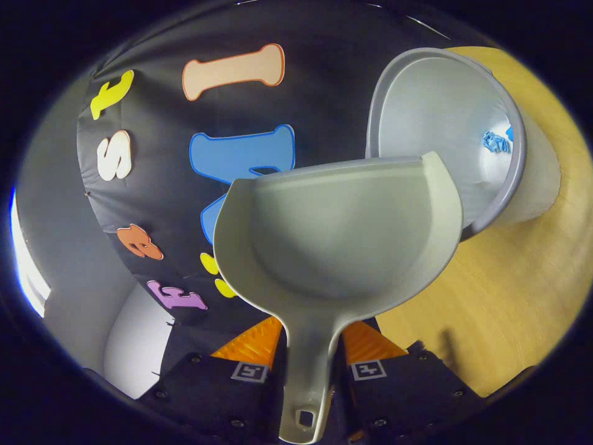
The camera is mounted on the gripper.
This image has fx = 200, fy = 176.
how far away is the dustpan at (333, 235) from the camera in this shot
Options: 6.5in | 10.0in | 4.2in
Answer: 6.5in
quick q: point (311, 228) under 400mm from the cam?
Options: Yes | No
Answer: Yes
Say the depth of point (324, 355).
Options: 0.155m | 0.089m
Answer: 0.089m
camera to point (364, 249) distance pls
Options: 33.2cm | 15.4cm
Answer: 15.4cm
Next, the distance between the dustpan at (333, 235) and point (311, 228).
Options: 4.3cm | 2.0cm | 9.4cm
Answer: 2.0cm
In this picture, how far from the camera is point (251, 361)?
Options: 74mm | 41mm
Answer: 74mm
